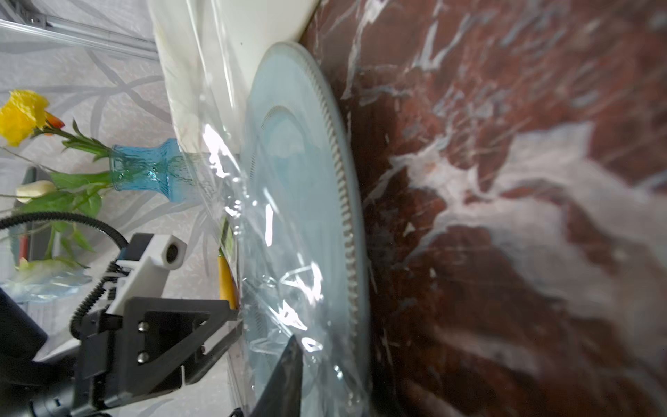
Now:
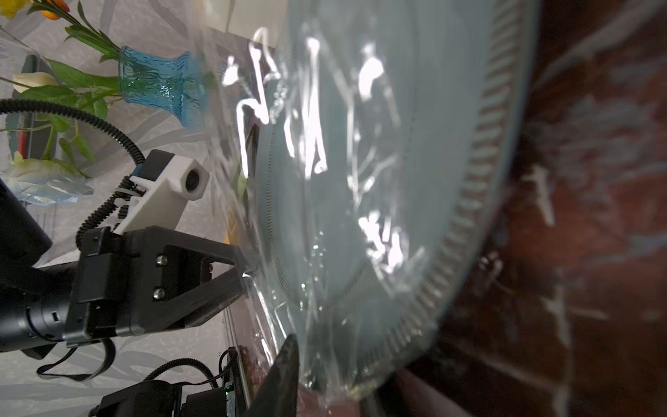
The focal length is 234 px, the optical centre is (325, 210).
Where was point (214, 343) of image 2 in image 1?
[221, 408]
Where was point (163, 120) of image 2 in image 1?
[152, 196]
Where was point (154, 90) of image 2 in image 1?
[142, 177]
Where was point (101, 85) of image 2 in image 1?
[94, 181]
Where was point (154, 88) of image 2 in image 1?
[142, 175]
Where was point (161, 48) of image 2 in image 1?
[146, 135]
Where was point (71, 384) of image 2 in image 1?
out of view
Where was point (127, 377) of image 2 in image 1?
out of view
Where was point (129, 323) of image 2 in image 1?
moved
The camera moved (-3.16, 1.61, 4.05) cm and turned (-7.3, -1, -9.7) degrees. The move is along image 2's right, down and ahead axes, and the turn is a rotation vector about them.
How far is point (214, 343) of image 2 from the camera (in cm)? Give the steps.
In image 1: (221, 408)
Lens distortion: small, but non-square pixels can throw off triangulation
Depth ≈ 61.8 cm
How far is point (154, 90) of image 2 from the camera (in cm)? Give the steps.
In image 1: (142, 177)
Lens distortion: small, but non-square pixels can throw off triangulation
Depth ≈ 39.6 cm
